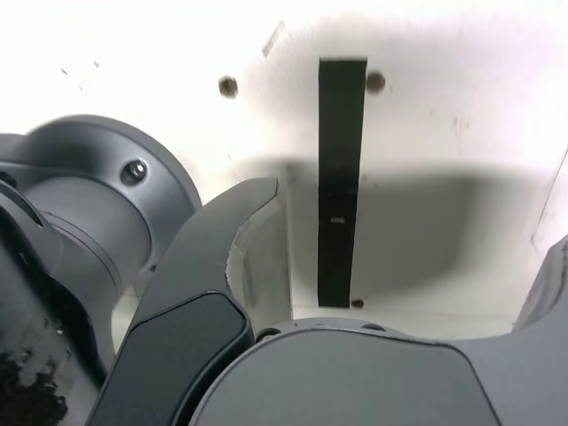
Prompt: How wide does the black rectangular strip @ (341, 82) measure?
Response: 0.020 m.

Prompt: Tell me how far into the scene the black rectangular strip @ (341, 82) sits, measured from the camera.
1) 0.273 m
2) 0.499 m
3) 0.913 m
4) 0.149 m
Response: 4)

